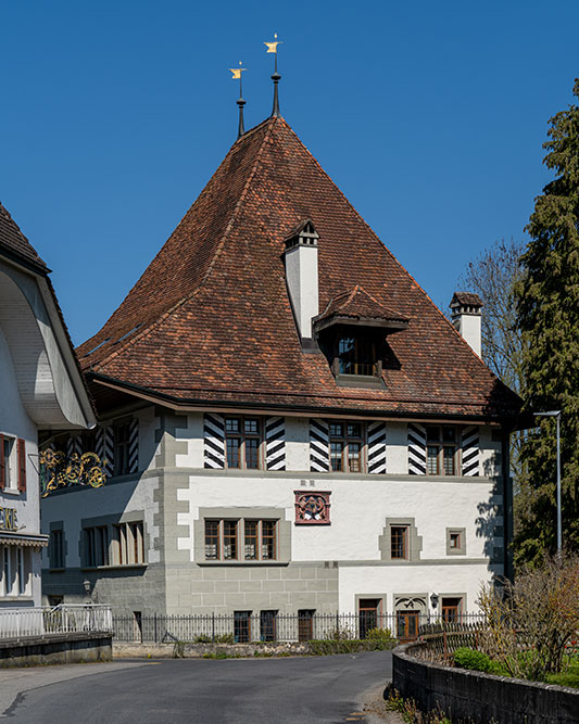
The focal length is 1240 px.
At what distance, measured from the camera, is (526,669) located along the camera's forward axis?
59.5 feet

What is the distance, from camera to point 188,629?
110 feet

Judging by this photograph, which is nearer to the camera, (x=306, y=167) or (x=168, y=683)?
(x=168, y=683)

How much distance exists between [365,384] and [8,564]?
1325 cm

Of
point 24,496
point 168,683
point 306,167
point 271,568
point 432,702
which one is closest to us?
point 432,702

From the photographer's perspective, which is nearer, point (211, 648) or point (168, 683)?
point (168, 683)

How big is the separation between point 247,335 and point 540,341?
8.96 meters

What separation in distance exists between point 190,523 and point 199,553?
0.85 m

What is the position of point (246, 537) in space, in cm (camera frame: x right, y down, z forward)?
(-123, 497, 3488)

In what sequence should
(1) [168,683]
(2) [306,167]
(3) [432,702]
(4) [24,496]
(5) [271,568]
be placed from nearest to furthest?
1. (3) [432,702]
2. (1) [168,683]
3. (4) [24,496]
4. (5) [271,568]
5. (2) [306,167]

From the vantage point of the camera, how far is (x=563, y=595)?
1909cm

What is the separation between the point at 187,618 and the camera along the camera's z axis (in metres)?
33.4

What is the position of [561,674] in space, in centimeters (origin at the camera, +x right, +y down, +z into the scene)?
(399, 460, 1816)

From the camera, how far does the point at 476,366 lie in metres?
40.2

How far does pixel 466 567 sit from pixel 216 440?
9.22 metres

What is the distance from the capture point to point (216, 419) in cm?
3472

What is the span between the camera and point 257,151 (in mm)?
42344

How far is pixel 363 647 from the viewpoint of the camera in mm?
33562

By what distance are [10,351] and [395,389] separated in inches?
521

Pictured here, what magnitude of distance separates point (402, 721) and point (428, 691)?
125cm

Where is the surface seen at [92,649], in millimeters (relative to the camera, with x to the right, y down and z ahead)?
(-4415, 6464, 27734)

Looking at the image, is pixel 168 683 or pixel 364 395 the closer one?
pixel 168 683

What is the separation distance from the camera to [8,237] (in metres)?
26.4
